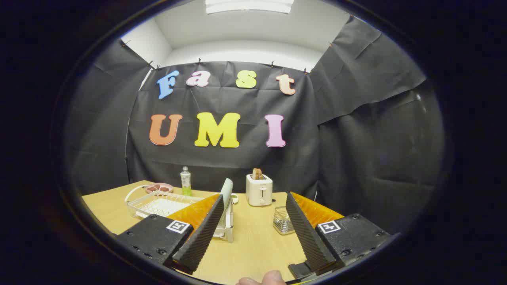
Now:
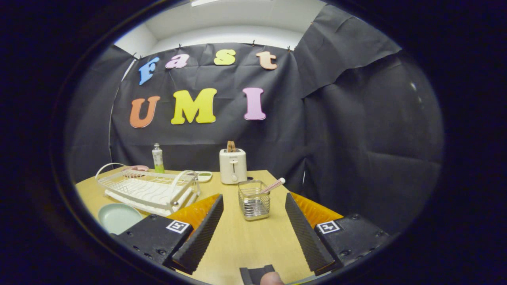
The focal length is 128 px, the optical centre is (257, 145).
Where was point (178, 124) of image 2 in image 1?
[202, 146]
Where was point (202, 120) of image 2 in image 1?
[226, 145]
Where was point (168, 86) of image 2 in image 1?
[190, 105]
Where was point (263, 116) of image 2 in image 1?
[283, 143]
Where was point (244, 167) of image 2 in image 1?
[270, 192]
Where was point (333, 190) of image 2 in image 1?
[341, 209]
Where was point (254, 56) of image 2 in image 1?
[274, 80]
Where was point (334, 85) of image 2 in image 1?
[350, 116]
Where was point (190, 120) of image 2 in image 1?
[214, 144]
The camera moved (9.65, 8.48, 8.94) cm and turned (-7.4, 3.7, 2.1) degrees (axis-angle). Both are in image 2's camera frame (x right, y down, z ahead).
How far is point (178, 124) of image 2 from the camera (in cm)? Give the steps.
In image 1: (202, 146)
Lens distortion: too large to triangulate
Estimated depth ≈ 79.1 cm
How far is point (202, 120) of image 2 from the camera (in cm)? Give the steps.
In image 1: (226, 145)
Lens distortion: too large to triangulate
Estimated depth ≈ 83.6 cm
